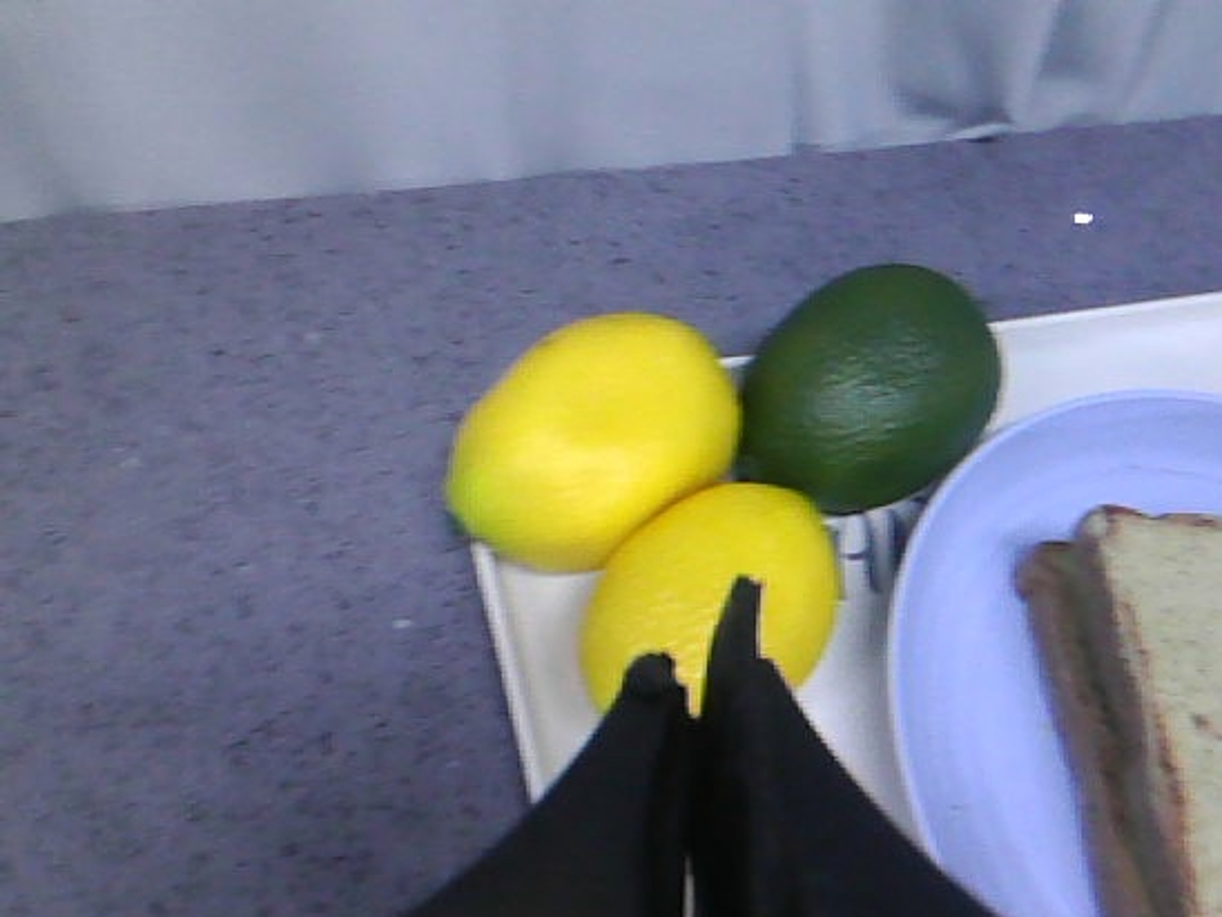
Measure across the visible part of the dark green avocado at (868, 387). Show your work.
Physical size ≈ 7.0 cm
Opposite edges: (762, 342), (981, 435)
Size in the image = √((981 - 762)² + (435 - 342)²) = 238 px
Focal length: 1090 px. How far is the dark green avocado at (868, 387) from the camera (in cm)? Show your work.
Depth = focal length · physical size / size in the image = 1090 · 7.0 / 238 = 32.1 cm
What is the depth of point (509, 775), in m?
0.286
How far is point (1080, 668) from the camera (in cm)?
29.2
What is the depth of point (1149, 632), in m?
0.275
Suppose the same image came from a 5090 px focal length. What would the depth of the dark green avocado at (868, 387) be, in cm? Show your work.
Depth = focal length · physical size / size in the image = 5090 · 7.0 / 238 = 149.7 cm
